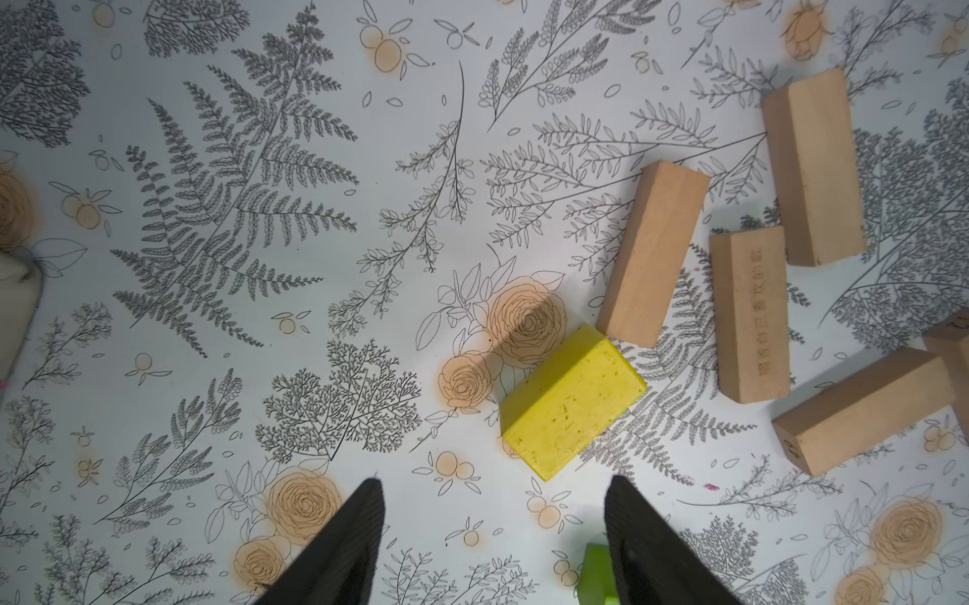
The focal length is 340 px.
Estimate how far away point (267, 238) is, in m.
0.160
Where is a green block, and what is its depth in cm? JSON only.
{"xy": [597, 583], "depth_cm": 16.9}
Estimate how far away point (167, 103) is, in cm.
15.1
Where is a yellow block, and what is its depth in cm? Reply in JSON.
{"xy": [583, 387], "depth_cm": 14.3}
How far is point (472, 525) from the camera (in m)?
0.182
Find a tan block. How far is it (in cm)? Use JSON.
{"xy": [671, 194], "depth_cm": 14.7}
